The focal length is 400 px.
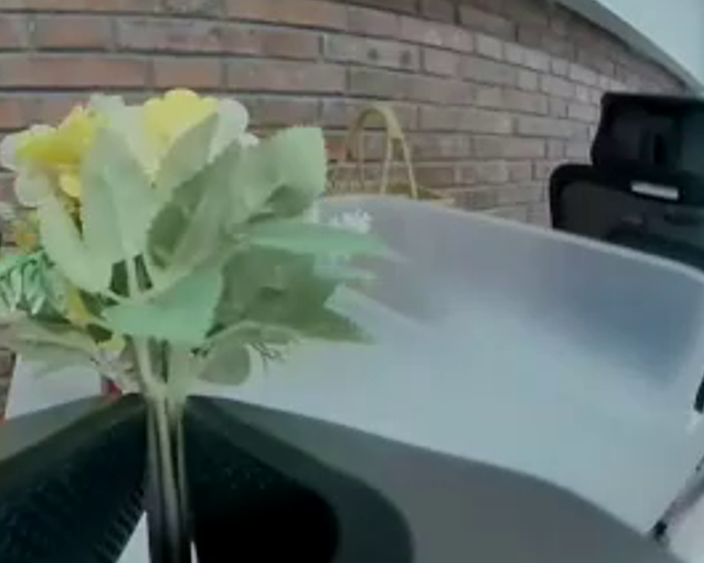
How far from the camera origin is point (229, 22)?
0.52 metres

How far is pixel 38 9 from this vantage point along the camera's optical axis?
1.106 ft

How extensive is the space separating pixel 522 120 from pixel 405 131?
432 mm

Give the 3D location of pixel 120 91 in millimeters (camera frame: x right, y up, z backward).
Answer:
(-310, 266, -454)

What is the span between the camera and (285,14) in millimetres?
568

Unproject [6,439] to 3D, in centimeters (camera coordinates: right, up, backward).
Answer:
(-6.7, -3.8, -6.3)

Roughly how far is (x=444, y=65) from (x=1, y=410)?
1.09m

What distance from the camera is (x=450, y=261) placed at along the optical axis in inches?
17.68

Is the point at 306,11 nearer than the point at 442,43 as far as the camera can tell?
Yes

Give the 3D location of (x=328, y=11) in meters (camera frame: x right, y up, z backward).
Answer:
(-0.008, 0.455, -0.613)

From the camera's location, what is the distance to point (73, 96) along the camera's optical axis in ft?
1.36

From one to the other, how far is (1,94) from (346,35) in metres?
0.59

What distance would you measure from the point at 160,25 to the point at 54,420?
1.916 ft

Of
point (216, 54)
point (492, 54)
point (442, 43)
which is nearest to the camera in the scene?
point (216, 54)

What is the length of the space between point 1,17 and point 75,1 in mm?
111

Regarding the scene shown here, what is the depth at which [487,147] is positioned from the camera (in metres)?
0.98

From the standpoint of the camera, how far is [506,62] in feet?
3.10

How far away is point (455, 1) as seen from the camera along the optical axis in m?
0.79

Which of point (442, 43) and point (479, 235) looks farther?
point (442, 43)

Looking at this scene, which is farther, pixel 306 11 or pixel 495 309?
pixel 306 11

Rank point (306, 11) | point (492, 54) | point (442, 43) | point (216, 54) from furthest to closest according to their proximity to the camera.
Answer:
point (492, 54)
point (442, 43)
point (306, 11)
point (216, 54)

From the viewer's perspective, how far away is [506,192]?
3.555 ft

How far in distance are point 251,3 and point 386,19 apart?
284mm
